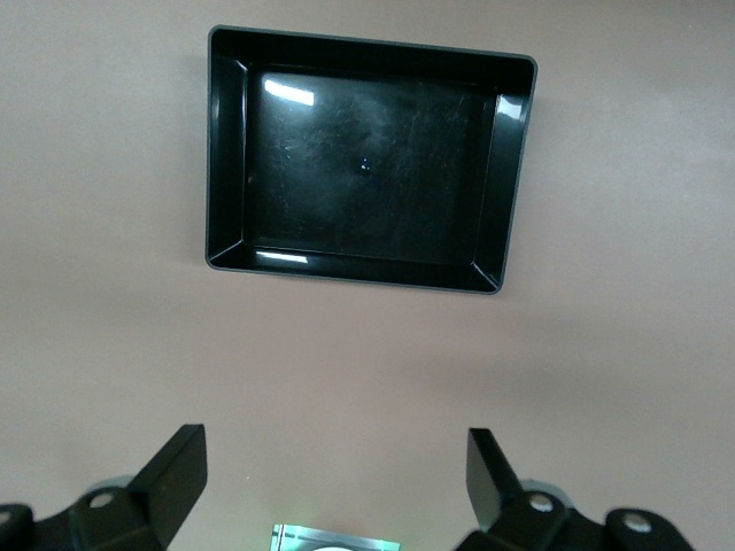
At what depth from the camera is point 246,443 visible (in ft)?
2.10

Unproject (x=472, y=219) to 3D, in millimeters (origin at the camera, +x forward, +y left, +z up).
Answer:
(560, -129, 72)

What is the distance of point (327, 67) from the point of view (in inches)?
20.38

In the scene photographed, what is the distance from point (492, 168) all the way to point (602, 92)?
0.16m

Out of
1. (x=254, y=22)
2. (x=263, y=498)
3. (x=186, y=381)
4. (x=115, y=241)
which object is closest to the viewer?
(x=254, y=22)

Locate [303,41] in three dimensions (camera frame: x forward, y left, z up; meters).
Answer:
(0.444, 0.067, 0.237)

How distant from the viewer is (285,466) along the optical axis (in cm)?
64.6

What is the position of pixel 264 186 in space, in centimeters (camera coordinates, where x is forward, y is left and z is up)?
(55.5, 13.2, 11.3)

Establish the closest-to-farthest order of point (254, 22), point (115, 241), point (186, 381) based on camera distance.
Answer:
point (254, 22) < point (115, 241) < point (186, 381)

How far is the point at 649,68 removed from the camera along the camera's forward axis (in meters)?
0.52

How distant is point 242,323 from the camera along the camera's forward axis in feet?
1.96

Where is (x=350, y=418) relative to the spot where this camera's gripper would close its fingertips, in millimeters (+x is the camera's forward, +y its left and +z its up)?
(463, 17, -140)

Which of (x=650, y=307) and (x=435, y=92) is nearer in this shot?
(x=435, y=92)

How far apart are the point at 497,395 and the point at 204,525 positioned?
48.3 cm

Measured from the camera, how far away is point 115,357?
61.1cm

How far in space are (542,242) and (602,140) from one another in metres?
0.14

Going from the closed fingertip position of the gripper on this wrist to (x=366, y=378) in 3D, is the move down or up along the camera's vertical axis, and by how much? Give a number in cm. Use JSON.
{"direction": "down", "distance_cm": 7.9}

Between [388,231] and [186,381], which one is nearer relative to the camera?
[388,231]

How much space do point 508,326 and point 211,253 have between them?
385 mm

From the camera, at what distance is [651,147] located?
1.768ft

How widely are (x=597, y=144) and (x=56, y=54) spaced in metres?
0.66

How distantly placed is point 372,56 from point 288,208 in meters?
0.20

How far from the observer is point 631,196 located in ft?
1.81

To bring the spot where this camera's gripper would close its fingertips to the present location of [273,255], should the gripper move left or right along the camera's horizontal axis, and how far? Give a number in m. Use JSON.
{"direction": "left", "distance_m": 0.112}

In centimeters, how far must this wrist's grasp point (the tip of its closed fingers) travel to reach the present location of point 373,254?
41.9

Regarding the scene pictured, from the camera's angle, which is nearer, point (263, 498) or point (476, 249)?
point (476, 249)

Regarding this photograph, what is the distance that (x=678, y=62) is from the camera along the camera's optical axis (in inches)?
20.36
